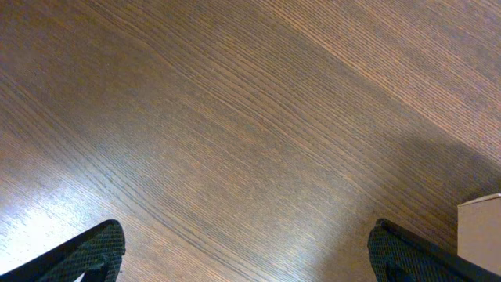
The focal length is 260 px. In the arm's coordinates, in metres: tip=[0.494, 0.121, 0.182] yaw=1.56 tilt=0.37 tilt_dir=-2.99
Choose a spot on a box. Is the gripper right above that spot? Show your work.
Box: at (479, 212)
Going straight down, the gripper lands at: (261, 155)
Error right in the picture ≈ 0.213 m
Error up in the picture ≈ -0.046 m
Picture right, in the arm's axes = (cos(yaw), sin(yaw)) = (cos(1.56), sin(1.56)) = (0.011, 1.000)
Picture up, in the arm's axes = (-sin(yaw), cos(yaw)) = (-1.000, 0.011)
Move = error right × picture right + error up × picture up = 0.213 × (0.011, 1.000) + (-0.046) × (-1.000, 0.011) = (0.048, 0.212) m
Goal = tip + move = (0.494, 0.121) + (0.048, 0.212) = (0.542, 0.333) m
Length of the move = √(0.048² + 0.212²) = 0.217 m
Lined up (within 0.02 m)? 0.217 ≥ 0.02, so no
